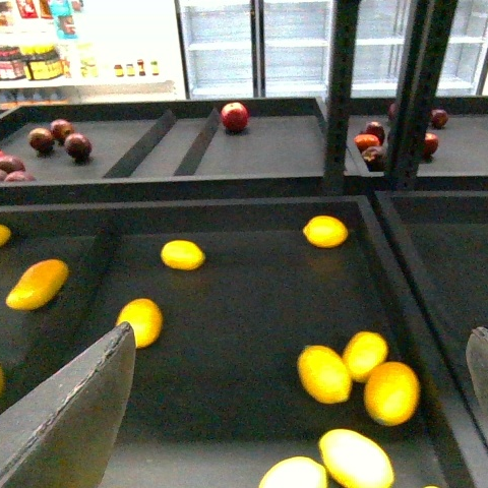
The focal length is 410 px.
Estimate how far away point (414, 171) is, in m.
0.935
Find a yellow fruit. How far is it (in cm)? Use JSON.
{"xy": [365, 470], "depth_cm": 43.1}
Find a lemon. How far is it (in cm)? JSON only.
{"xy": [324, 231], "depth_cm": 86.6}
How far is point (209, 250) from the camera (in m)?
0.872
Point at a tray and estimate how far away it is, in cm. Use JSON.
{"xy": [221, 409], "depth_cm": 55.9}
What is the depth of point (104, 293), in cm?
76.8
